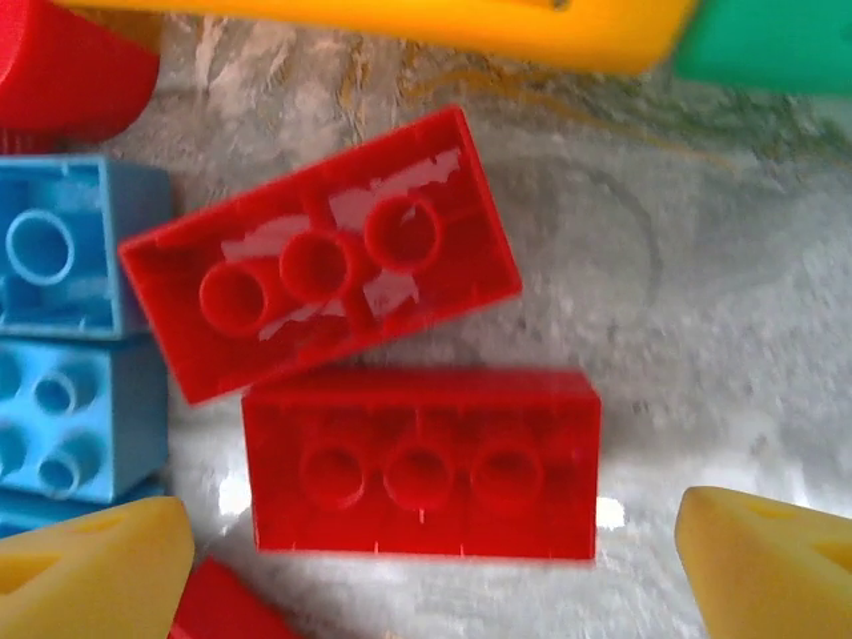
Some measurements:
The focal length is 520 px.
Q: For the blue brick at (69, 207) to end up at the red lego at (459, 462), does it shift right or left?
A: right
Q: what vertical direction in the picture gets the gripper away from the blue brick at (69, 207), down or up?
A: down
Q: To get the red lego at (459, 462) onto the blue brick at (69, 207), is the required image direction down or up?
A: up
